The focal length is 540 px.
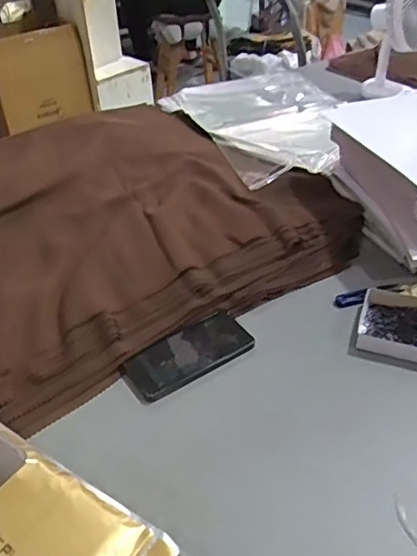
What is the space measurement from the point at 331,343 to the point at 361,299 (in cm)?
8.8

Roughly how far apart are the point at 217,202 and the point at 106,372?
0.355m

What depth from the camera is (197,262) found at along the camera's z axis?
0.783 metres

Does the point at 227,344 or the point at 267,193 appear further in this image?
the point at 267,193

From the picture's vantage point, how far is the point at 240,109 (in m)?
1.681

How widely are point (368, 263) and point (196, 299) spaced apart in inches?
12.46

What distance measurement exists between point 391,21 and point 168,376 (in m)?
0.961

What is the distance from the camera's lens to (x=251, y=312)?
29.80 inches

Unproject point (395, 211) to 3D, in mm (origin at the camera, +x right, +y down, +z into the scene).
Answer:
(281, -100, 821)

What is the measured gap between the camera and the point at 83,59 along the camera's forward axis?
258.7 centimetres

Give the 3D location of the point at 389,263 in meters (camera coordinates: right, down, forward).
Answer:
(0.281, -0.022, 0.851)

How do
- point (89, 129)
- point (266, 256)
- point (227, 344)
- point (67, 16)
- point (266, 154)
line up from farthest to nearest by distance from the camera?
point (67, 16)
point (89, 129)
point (266, 154)
point (266, 256)
point (227, 344)

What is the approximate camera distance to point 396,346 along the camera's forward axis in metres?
0.676

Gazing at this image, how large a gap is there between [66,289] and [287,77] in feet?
3.627

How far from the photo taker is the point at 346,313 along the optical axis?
0.753m

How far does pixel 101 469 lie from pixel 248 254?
1.222ft

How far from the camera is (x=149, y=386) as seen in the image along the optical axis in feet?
2.150

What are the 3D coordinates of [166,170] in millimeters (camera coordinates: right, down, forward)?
(-77, -198, 991)

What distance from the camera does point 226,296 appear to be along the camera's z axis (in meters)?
0.758

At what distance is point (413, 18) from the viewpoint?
117.8 centimetres

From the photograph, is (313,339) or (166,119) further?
(166,119)

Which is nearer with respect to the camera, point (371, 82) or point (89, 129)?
point (89, 129)

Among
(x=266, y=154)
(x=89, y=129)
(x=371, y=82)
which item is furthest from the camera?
(x=371, y=82)
